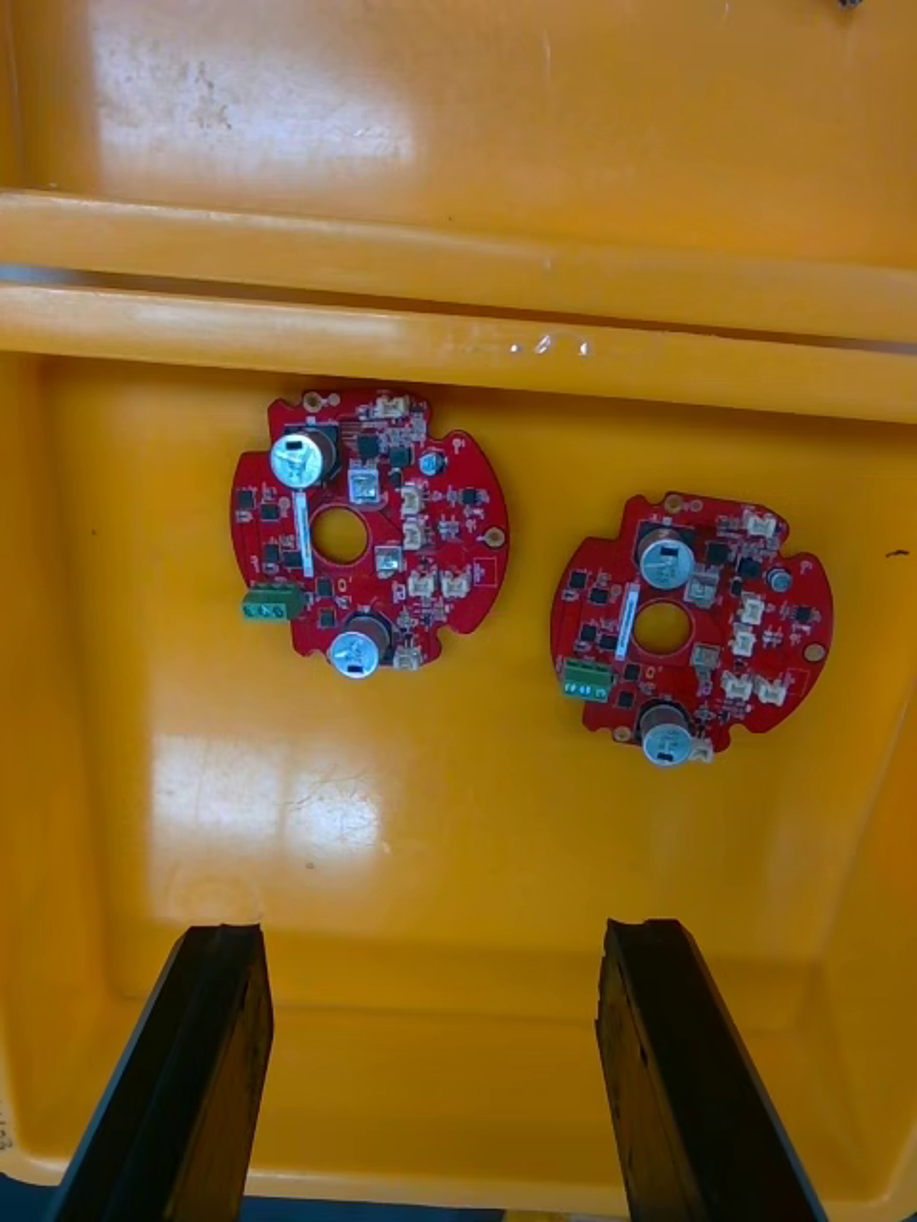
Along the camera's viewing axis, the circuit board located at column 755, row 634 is 24.6 cm out.
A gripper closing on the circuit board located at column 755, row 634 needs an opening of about 9.1 cm.
